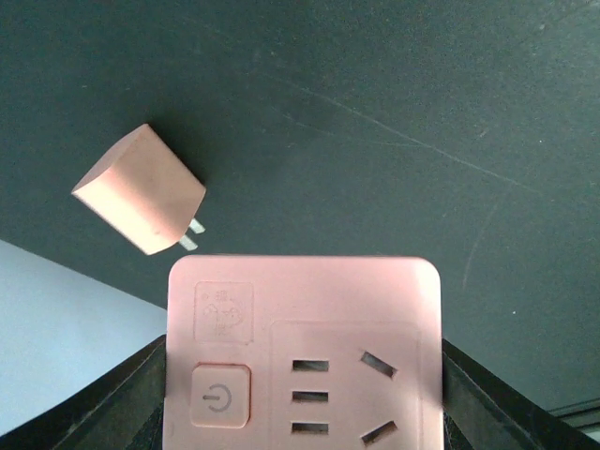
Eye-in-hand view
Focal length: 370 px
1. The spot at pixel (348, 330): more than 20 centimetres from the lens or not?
No
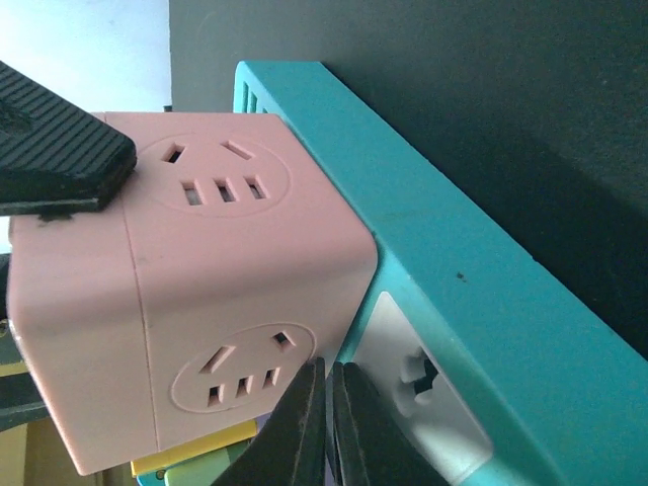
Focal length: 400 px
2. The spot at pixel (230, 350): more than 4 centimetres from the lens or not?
Yes
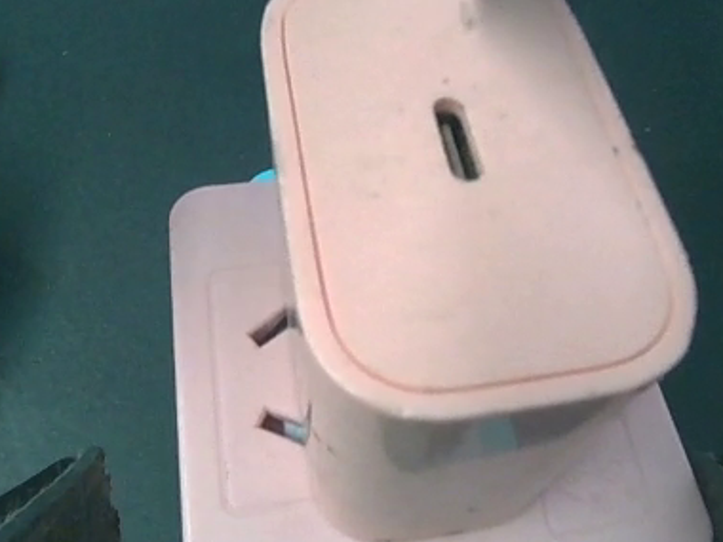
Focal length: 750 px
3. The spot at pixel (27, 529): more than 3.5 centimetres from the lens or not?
Yes
